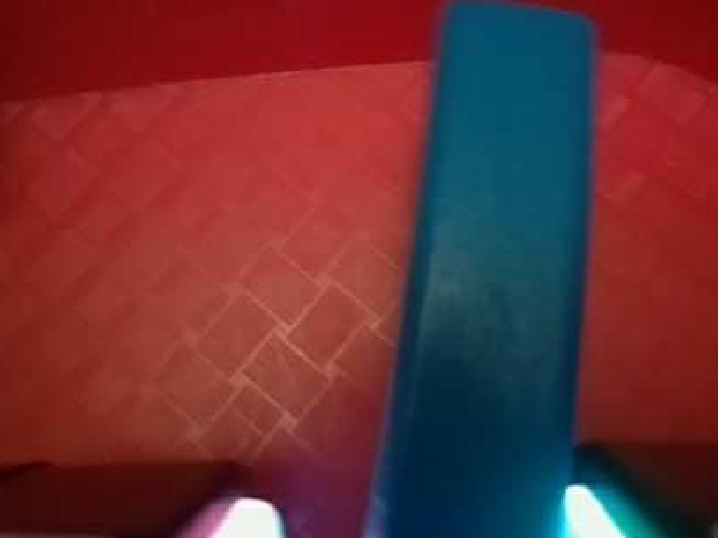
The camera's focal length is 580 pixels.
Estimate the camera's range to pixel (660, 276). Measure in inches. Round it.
About 3in.
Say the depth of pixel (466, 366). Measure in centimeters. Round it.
About 6cm.
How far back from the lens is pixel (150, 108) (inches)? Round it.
About 3in.
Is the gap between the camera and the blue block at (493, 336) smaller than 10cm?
Yes.
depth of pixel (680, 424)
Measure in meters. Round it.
About 0.07m.
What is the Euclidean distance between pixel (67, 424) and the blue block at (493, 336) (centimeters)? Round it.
About 5cm.
